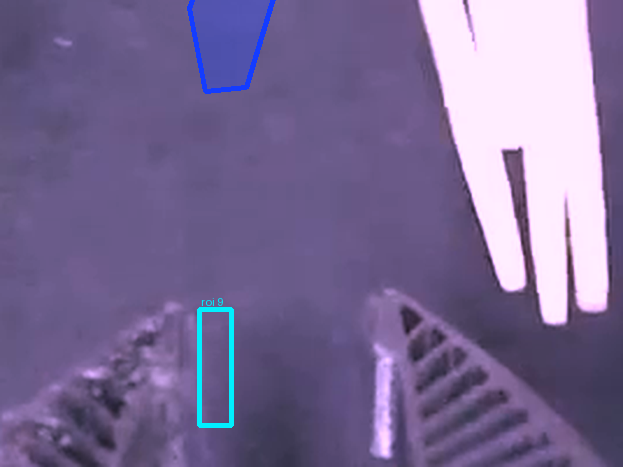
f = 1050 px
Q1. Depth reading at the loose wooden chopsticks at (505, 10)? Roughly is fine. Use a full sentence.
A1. The loose wooden chopsticks at (505, 10) are at a depth of 6 inches.

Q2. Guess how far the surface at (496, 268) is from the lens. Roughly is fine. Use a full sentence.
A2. The range from the camera to the surface at (496, 268) is 7 inches.

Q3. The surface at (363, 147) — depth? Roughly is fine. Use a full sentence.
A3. From the look of it, the surface at (363, 147) is 6 inches from the camera.

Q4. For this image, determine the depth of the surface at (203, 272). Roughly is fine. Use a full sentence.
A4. From the lens, the surface at (203, 272) is about 6 inches away.

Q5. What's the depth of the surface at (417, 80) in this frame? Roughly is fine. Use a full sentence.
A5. Seen from the camera, the surface at (417, 80) lies at a depth of 6 inches.

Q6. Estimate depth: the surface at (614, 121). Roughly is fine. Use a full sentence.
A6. Relative to the camera, the surface at (614, 121) sits at a depth of 7 inches.

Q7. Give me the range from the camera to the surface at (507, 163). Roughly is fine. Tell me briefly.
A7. The surface at (507, 163) sits 6 inches from the camera.

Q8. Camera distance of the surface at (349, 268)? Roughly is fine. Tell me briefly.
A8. The depth at the surface at (349, 268) is 6 inches.

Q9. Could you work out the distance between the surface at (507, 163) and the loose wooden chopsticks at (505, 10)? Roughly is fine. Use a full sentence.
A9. The 3D distance between the surface at (507, 163) and the loose wooden chopsticks at (505, 10) comes to 1 inch.

